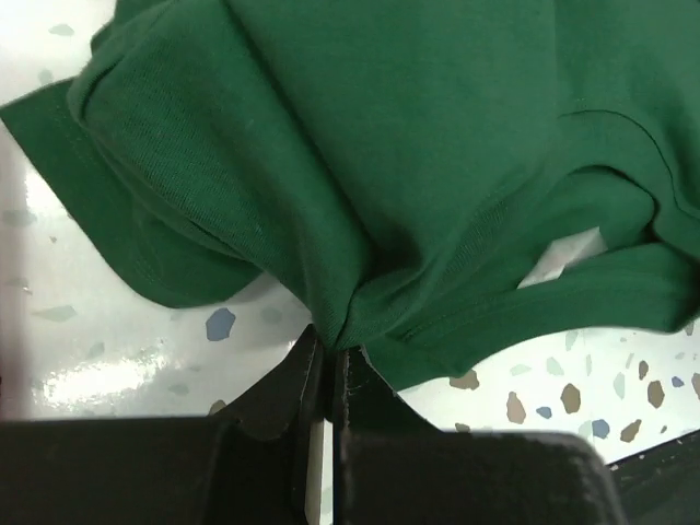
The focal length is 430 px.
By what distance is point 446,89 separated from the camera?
11.6cm

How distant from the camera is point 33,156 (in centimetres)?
17.1

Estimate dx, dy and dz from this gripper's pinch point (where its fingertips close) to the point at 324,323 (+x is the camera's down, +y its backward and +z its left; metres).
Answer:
(-0.008, 0.028, 0.001)

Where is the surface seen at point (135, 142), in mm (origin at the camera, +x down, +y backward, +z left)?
(-35, -119, 62)

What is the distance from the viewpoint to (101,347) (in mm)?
181

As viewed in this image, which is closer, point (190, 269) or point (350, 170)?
point (350, 170)

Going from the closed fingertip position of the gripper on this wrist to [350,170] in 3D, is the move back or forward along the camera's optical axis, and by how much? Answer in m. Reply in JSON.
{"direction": "back", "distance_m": 0.031}

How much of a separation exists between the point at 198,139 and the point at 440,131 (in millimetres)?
68

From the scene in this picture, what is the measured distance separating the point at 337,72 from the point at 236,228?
0.053 metres

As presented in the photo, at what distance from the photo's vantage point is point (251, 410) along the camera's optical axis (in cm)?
7.8

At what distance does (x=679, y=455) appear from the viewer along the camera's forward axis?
0.944ft

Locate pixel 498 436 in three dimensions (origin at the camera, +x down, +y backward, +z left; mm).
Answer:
(13, -33, -11)

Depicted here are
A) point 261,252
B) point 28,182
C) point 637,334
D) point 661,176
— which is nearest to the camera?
point 261,252

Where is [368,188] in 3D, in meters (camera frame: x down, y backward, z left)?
(-0.021, -0.117, -0.003)

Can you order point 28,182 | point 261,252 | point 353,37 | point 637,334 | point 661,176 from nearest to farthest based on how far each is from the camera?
point 353,37 < point 261,252 < point 28,182 < point 661,176 < point 637,334

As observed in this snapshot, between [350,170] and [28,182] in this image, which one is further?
[28,182]

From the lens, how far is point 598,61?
0.176m

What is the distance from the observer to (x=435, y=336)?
0.200 meters

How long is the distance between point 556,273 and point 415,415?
15.3 cm

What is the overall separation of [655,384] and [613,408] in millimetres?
39

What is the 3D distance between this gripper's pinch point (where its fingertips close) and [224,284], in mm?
61

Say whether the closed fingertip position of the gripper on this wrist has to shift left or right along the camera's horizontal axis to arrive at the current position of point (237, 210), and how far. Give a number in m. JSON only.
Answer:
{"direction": "left", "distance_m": 0.027}

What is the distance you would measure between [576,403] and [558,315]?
87 mm

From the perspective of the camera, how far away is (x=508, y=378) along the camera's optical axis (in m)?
0.245

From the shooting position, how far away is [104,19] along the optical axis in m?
0.178

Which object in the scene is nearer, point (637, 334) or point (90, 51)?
point (90, 51)

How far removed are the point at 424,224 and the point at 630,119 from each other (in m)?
0.138
